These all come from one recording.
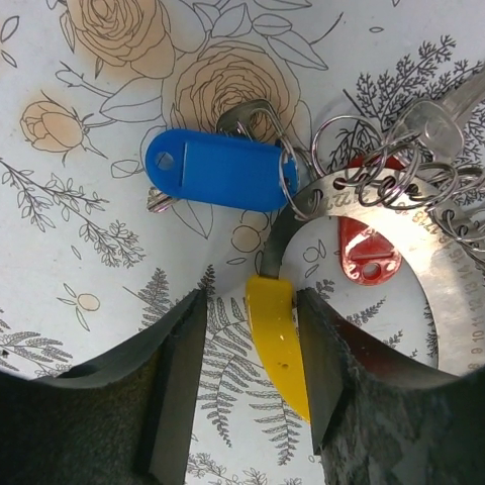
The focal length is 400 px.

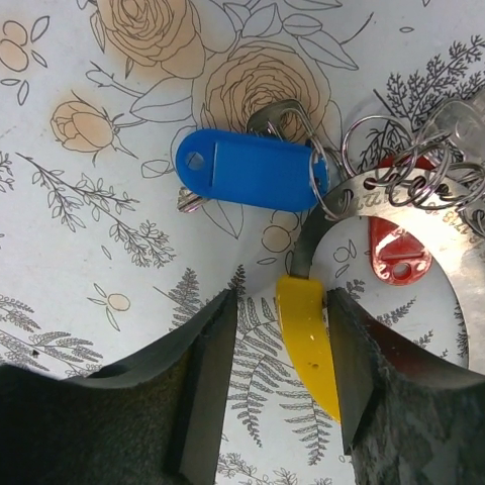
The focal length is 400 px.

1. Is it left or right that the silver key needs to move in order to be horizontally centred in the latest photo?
left
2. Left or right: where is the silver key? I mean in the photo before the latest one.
right
